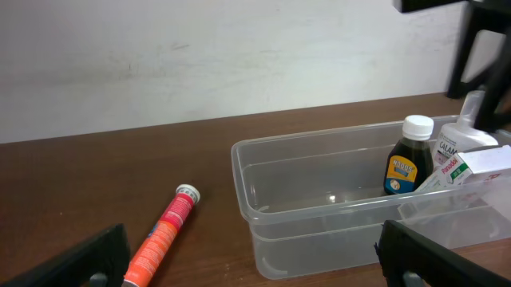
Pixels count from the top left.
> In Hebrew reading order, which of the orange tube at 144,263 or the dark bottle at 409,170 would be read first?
the dark bottle
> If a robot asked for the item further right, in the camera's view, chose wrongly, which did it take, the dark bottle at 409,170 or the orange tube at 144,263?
the orange tube
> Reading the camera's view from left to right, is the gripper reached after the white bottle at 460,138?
no
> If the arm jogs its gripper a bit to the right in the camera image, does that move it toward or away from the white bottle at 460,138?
toward
